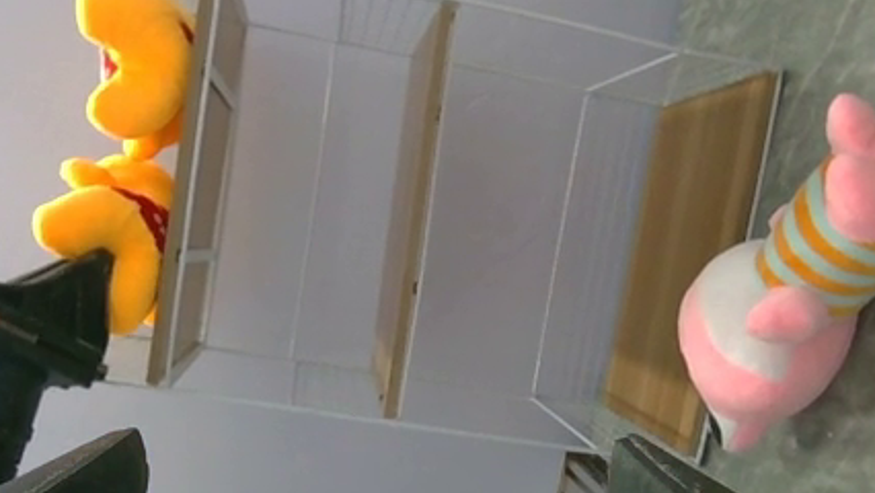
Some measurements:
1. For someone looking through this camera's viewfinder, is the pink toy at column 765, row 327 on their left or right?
right
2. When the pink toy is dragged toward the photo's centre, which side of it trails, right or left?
right
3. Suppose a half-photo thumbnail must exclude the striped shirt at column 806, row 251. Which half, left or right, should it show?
left
